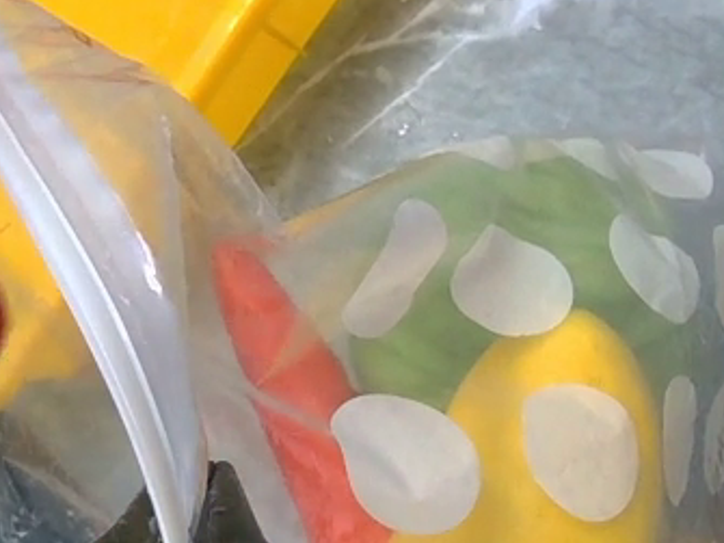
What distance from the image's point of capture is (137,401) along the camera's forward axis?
111 millimetres

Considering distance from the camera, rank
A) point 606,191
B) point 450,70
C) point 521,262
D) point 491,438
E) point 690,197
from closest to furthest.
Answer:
point 491,438
point 521,262
point 606,191
point 690,197
point 450,70

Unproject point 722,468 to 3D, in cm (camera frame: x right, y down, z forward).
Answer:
(10.3, 5.7, 28.3)

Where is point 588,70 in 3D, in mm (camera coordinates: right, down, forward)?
(74, -67, 335)

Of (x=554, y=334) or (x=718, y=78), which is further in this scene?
(x=718, y=78)

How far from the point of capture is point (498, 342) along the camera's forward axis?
0.715 feet

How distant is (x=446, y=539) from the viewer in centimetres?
19.4

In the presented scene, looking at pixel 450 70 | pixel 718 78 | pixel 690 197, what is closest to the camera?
pixel 690 197

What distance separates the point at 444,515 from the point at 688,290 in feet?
0.347

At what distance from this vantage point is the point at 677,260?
0.867 feet

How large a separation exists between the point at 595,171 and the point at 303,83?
14.6cm

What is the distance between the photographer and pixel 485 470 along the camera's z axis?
0.202 m

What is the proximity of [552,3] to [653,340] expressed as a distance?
5.88 inches

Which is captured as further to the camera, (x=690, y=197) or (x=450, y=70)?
(x=450, y=70)

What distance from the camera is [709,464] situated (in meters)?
0.271

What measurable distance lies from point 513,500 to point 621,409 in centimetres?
3.7

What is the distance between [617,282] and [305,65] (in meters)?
0.181

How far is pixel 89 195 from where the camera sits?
0.123m

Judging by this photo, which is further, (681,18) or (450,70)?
(450,70)

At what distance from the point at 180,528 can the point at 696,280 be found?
203 millimetres

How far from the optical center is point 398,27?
0.364 meters

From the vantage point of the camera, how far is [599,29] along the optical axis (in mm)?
335

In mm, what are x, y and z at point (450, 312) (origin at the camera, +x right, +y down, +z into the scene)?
(20, 10, 219)
